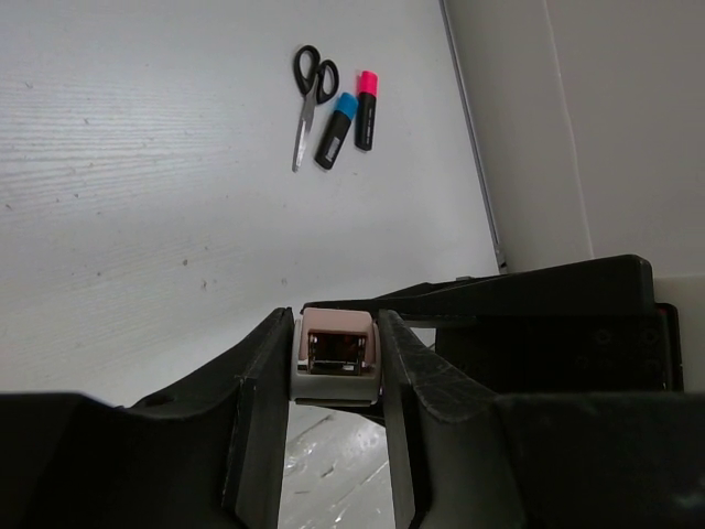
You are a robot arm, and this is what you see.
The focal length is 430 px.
**For pixel (x=503, y=94) and pixel (x=399, y=425), which is farther from the camera?**
Pixel (x=503, y=94)

**How far does the camera sit from pixel (x=207, y=280)? Roughly is fine.**
Approximately 398 mm

**Quick check: how far is pixel (x=543, y=510) from pixel (x=399, y=425)? Roughly is fine.**
Approximately 65 mm

**Tell me how far it is between pixel (x=503, y=94) and pixel (x=207, y=280). Roughly is fine.**
Approximately 641 mm

**Range to pixel (x=433, y=483)? Roughly is fine.**
Approximately 64 mm

**Compute the norm of the vector from pixel (x=337, y=419) to pixel (x=274, y=46). Roughly is fine.**
Approximately 424 mm

**Which of the two, pixel (x=543, y=510) or pixel (x=274, y=46), is further from the camera?**
Pixel (x=274, y=46)

**What's the distance to pixel (x=337, y=419) from the camera position? Roughly is fine.**
Approximately 488 mm

